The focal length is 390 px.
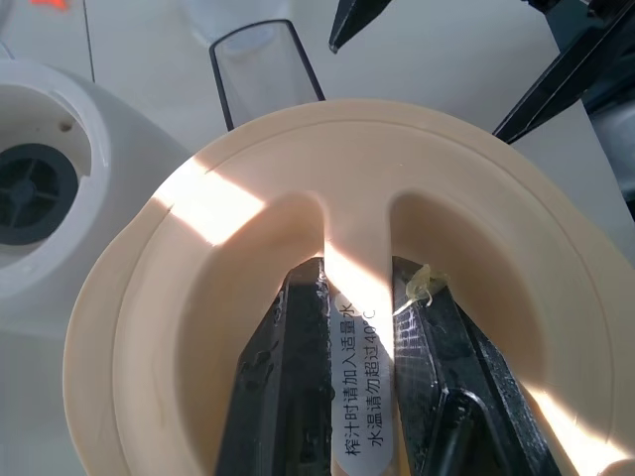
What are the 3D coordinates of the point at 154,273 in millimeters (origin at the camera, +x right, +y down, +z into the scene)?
(-39, 8, 95)

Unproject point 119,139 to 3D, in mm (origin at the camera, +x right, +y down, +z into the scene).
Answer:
(-76, -39, 151)

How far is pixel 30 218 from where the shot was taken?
16.0 centimetres

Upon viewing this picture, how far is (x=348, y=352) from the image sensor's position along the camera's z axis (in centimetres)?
7.7

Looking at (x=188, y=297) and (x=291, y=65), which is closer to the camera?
(x=188, y=297)

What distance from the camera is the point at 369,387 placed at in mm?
76

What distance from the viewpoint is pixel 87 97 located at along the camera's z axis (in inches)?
5.80

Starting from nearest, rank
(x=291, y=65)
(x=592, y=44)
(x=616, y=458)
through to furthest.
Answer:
(x=616, y=458) → (x=592, y=44) → (x=291, y=65)

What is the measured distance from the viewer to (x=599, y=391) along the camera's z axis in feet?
0.27

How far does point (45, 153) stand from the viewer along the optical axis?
0.537ft

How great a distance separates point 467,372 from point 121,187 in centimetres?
13.7

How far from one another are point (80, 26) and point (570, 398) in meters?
0.42

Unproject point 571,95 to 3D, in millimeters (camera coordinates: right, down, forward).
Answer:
(90, -51, 137)

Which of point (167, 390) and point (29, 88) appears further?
point (29, 88)

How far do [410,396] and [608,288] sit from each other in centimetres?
5.7

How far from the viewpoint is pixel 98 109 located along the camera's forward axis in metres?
0.15

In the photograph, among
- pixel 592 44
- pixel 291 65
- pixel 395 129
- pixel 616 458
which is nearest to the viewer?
pixel 616 458

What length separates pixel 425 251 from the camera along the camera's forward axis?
109 mm

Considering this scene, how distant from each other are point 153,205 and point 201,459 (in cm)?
6.1

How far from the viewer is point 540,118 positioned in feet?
0.46

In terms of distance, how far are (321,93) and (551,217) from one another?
0.816ft

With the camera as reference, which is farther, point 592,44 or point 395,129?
point 592,44

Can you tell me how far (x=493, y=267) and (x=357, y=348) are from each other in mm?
43
